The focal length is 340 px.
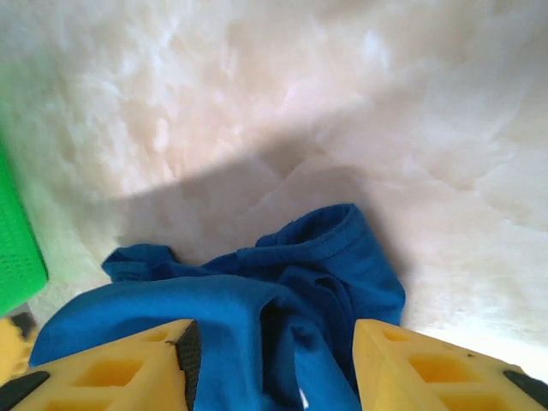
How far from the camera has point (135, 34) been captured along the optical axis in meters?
0.226

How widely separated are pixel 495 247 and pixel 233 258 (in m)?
0.140

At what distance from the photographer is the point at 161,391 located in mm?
66

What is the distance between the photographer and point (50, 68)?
0.306 m

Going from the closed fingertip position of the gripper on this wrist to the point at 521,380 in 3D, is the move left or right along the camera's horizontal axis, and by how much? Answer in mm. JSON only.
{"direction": "right", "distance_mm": 44}

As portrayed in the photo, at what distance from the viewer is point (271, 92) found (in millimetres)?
177

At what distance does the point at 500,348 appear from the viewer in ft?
0.482

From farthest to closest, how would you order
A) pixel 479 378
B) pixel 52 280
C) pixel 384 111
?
1. pixel 52 280
2. pixel 384 111
3. pixel 479 378

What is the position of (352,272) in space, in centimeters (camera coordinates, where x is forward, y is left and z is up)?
(15.6, -3.6, -2.9)

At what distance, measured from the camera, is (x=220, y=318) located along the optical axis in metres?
0.139

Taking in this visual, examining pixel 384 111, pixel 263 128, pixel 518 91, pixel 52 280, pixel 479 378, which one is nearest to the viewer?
pixel 479 378

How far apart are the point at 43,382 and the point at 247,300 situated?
7.6cm

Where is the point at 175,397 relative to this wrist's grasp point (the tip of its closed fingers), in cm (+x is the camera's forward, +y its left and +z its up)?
(-1.9, 2.3, -0.7)

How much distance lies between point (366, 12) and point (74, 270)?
42.3cm

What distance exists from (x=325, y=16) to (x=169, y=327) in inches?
5.60

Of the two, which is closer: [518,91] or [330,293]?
[518,91]

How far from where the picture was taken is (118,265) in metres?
0.285

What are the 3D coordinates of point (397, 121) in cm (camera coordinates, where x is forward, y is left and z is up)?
(14.5, -5.3, 3.8)

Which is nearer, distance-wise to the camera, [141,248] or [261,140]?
[261,140]

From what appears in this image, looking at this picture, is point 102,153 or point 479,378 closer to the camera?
point 479,378

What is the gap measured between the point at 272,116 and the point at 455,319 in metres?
0.135

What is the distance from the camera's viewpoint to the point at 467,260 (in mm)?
145

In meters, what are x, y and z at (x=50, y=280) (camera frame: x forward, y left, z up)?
(0.476, 0.320, -0.102)

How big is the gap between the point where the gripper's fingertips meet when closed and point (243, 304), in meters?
0.038

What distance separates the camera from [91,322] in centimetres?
21.6

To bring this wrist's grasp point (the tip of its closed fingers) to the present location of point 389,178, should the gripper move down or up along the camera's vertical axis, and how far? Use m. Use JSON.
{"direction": "up", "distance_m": 0.049}

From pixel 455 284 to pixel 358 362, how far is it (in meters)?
0.086
